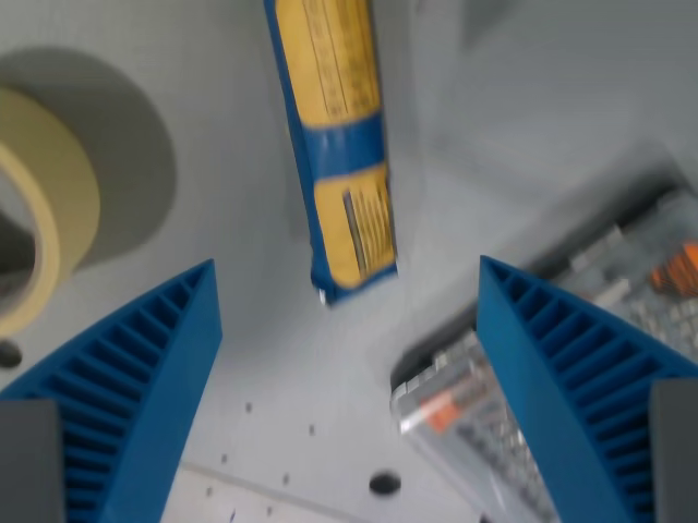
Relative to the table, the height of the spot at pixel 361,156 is 1.1 inches.
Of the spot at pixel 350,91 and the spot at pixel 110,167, the spot at pixel 110,167 is lower.
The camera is 11.3 inches above the table.
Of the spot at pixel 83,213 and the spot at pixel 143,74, the spot at pixel 143,74 is lower.
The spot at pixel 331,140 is 1.1 inches above the table.
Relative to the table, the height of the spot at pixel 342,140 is 1.1 inches.
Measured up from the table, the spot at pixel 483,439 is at 0.7 inches.
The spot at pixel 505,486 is 0.7 inches above the table.
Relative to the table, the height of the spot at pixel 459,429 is 0.7 inches.
